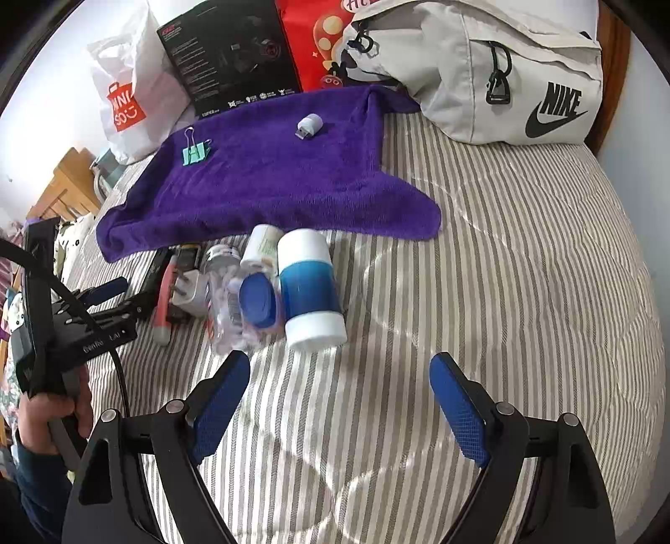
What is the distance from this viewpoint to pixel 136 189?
0.259 meters

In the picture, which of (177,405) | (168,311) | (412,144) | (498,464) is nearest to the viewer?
(498,464)

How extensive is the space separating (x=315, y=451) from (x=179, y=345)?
140mm

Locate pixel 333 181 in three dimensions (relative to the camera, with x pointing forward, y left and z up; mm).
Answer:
(222, 6, 94)

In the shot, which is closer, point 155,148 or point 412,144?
point 412,144

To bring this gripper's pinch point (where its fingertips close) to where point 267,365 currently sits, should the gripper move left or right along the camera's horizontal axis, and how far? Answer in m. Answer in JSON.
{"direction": "left", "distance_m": 0.051}

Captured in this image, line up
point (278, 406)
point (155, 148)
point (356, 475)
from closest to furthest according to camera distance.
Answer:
point (356, 475) < point (278, 406) < point (155, 148)

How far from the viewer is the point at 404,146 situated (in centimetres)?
24.1

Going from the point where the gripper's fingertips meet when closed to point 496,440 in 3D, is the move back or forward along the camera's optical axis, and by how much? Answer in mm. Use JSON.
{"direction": "back", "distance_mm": 74}

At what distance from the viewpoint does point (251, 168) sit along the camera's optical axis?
0.256 metres

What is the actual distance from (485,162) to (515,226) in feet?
0.284

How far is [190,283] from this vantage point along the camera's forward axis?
0.572ft

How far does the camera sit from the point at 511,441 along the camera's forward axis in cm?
5.1

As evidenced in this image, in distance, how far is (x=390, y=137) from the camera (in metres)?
0.250

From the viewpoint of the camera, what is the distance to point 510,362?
138 millimetres

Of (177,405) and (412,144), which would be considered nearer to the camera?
(177,405)

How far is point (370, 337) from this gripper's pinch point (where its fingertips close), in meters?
0.039

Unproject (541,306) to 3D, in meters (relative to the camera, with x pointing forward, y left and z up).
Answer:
(0.149, -0.150, -0.016)

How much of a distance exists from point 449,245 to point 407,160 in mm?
107

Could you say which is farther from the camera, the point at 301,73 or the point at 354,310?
the point at 301,73

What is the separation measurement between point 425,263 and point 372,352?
0.075 m

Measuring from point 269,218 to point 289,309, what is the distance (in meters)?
0.084

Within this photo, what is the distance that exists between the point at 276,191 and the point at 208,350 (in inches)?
6.11

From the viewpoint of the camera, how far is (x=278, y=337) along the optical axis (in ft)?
0.570

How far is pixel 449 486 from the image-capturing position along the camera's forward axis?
112 millimetres

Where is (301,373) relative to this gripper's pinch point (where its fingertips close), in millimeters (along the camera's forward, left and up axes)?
(31, 26, -21)

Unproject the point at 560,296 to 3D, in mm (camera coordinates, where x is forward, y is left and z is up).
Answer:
(148, -174, -9)
